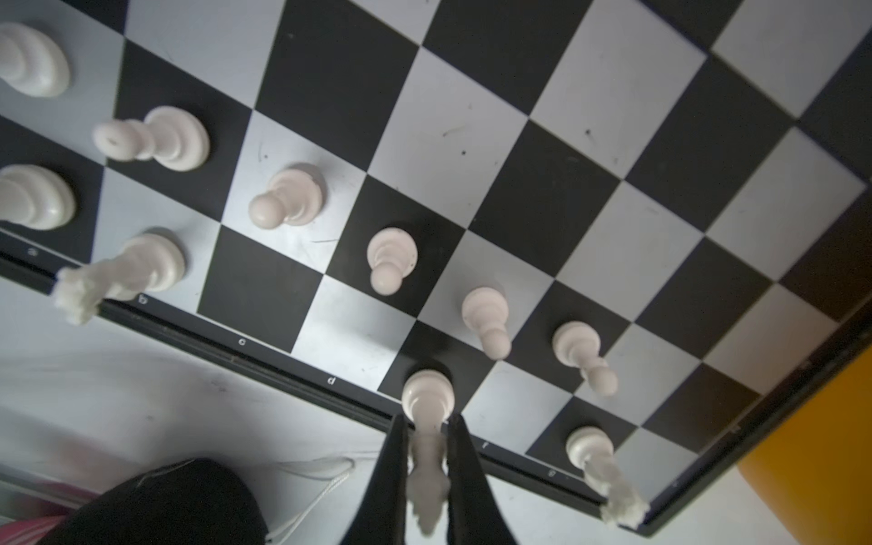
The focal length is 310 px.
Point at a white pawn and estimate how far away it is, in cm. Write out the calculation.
Position in the image: (486, 316)
Endpoints: (483, 286), (488, 356)
Apparent span = √((488 − 483)² + (356 − 286)²) = 70 px
Actual span ≈ 2.3 cm
Depth = focal length × actual span / apparent span = 310 × 2.3 / 70 = 10.2 cm
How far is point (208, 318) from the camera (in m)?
0.110
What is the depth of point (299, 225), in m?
0.094
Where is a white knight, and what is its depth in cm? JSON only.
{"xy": [589, 448], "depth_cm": 12.3}
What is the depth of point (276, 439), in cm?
15.6
